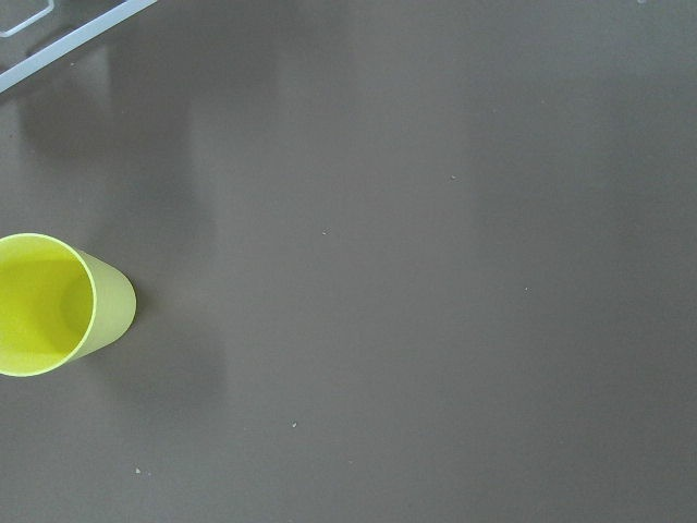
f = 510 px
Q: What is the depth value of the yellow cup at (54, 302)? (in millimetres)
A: Roughly 334 mm
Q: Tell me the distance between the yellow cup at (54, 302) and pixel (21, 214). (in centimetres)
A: Roughly 7.3 cm
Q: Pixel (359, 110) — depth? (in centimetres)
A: Roughly 36.8 cm
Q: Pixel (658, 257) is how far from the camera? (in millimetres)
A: Roughly 364 mm
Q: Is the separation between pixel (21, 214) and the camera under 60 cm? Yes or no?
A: Yes
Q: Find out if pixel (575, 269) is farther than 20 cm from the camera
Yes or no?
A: Yes
